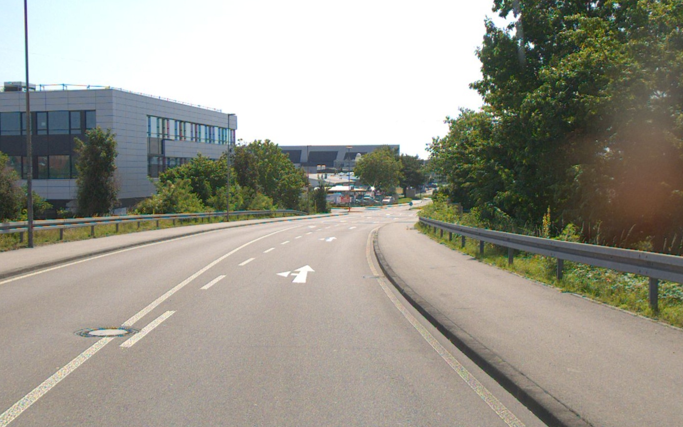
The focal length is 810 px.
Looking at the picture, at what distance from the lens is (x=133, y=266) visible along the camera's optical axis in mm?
18847

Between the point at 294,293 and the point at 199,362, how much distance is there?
247 inches

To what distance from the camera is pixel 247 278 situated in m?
16.4

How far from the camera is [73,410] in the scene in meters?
5.86

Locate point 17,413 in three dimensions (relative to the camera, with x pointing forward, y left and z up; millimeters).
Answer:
(5704, 2322, -1363)

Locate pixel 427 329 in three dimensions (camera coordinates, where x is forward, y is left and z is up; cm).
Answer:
(1025, -108, -138)

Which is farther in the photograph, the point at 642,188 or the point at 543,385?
the point at 642,188

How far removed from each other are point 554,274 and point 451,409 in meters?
9.29

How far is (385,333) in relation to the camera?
9.85 meters

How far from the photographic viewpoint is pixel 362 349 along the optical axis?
869cm

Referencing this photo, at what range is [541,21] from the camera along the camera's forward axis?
25521mm

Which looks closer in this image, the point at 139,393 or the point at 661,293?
the point at 139,393

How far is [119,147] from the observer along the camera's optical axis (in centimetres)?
4409

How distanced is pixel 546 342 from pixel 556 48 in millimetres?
18612

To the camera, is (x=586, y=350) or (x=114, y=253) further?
(x=114, y=253)

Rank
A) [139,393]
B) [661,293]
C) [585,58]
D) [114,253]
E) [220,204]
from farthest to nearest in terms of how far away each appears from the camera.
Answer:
[220,204] > [114,253] > [585,58] > [661,293] > [139,393]

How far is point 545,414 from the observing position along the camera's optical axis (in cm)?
601

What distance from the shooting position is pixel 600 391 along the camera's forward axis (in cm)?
634

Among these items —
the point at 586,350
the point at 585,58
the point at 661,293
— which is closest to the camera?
the point at 586,350

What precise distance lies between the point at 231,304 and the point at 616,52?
12.3m

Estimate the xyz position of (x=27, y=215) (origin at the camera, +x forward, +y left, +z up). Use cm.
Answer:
(2805, 1106, -9)

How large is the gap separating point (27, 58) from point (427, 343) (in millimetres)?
19139

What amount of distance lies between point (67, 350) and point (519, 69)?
19.4 m
